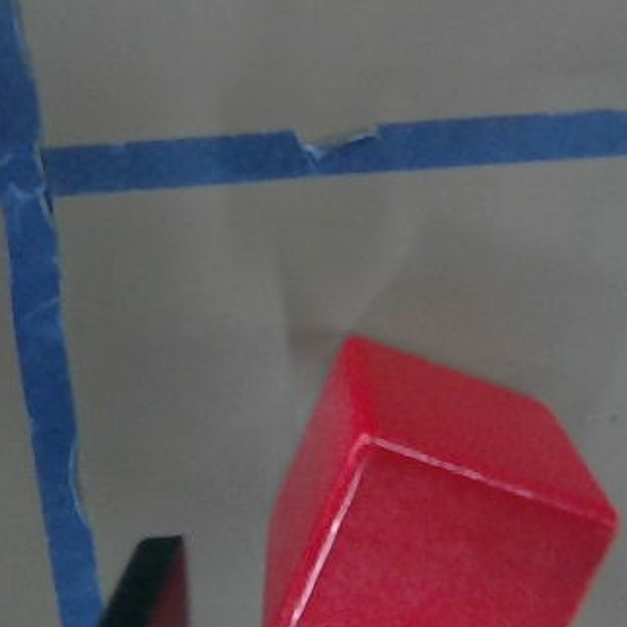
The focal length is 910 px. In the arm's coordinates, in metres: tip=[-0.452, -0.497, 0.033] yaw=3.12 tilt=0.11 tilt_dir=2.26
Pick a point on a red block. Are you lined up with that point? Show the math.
Red block: pixel (441, 526)
Where the gripper would land: (428, 562)
Error right in the picture: about 0.002 m
Error up in the picture: about 0.009 m
Picture right, in the arm's axes = (cos(yaw), sin(yaw)) = (cos(3.12), sin(3.12)) = (-1.000, 0.022)
Picture up, in the arm's axes = (-sin(yaw), cos(yaw)) = (-0.022, -1.000)
Move = error right * picture right + error up * picture up = 0.002 * (-1.000, 0.022) + 0.009 * (-0.022, -1.000) = (-0.002, -0.009) m
Target = tip + move = (-0.452, -0.497) + (-0.002, -0.009) = (-0.454, -0.506) m
Length of the move = sqrt((-0.002)^2 + (-0.009)^2) = 0.009 m
Lined up (within 0.02 m)? 0.009 < 0.02, so yes
